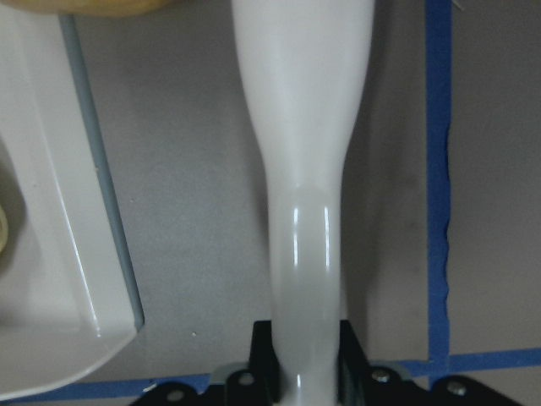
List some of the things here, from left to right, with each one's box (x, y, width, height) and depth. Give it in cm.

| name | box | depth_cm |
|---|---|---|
| white tray | [0, 4, 143, 396] | 18.6 |
| yellow object | [0, 206, 8, 46] | 16.5 |
| blue tape | [10, 375, 200, 28] | 19.9 |
| blue tape | [398, 360, 41, 17] | 19.0 |
| blue tape | [425, 0, 27, 372] | 14.7 |
| blue tape | [450, 348, 91, 26] | 18.6 |

